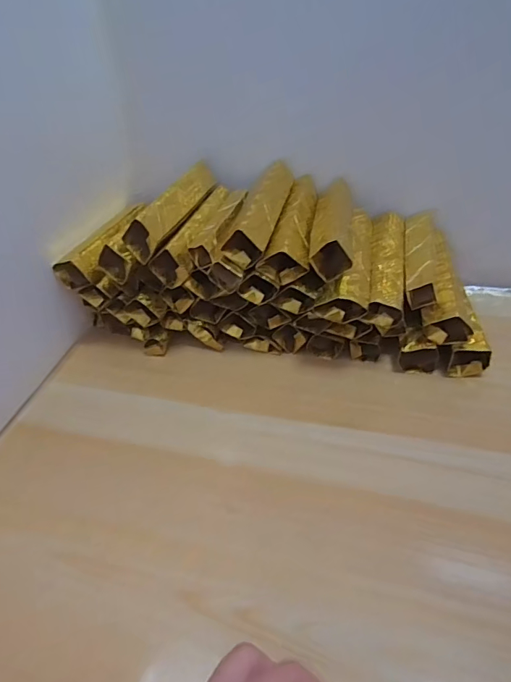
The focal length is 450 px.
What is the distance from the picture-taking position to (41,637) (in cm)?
26.4

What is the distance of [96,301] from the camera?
43.6 cm

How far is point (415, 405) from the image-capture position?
36.8cm

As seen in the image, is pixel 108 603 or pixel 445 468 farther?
pixel 445 468

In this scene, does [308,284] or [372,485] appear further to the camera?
[308,284]

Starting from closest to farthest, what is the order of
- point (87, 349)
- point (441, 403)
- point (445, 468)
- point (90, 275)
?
point (445, 468) → point (441, 403) → point (90, 275) → point (87, 349)

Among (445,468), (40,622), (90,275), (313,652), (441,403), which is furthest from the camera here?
(90,275)

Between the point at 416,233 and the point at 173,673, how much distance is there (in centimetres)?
37.9

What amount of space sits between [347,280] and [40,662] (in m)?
0.316

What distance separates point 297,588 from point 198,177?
35.9cm

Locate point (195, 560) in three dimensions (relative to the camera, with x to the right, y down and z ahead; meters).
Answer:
(-0.038, 0.140, 0.289)

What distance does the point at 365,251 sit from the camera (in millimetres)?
400

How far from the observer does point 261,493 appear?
1.033 ft

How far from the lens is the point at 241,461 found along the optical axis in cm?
33.3

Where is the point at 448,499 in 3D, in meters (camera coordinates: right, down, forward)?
(0.130, 0.107, 0.305)

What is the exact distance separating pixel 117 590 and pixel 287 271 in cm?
25.5

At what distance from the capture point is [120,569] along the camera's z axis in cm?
28.9

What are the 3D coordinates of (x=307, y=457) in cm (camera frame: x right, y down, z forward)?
(3.8, 8.4, 33.0)

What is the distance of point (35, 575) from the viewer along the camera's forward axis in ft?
0.961

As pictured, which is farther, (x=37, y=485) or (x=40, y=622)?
(x=37, y=485)

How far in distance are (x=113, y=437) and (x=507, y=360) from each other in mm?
340

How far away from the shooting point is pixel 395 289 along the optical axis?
1.204ft

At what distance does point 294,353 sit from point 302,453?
114mm
